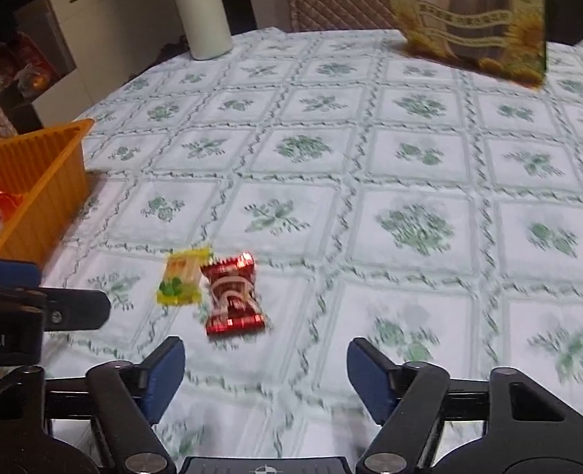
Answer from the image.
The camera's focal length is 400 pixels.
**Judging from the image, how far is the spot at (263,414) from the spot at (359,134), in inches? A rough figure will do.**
10 inches.

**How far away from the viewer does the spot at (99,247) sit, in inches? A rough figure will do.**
12 inches.

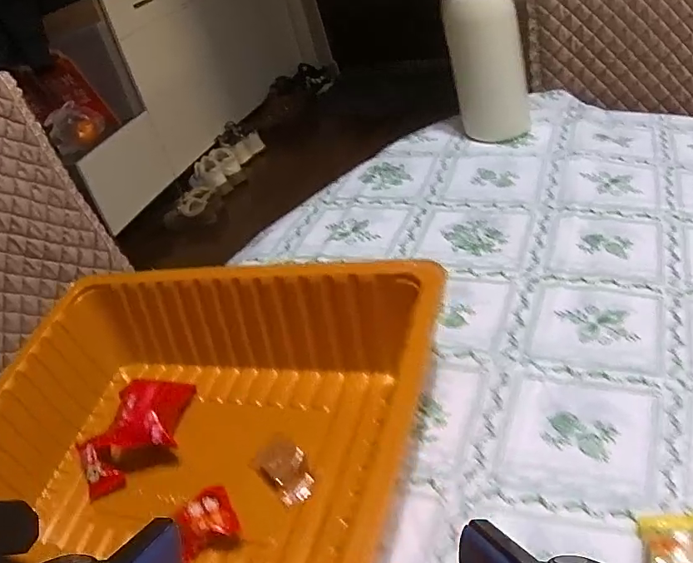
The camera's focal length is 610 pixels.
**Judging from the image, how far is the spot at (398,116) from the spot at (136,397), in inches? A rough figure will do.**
95 inches.

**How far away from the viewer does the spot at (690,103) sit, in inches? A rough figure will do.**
40 inches.

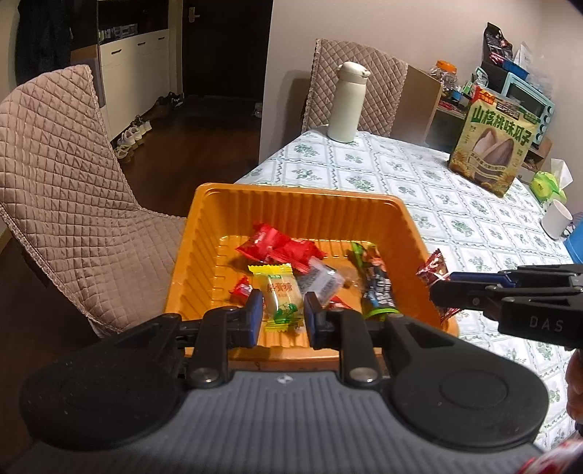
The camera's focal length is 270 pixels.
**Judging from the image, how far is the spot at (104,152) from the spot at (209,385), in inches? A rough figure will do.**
31 inches.

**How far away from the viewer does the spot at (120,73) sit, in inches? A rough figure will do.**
63 inches.

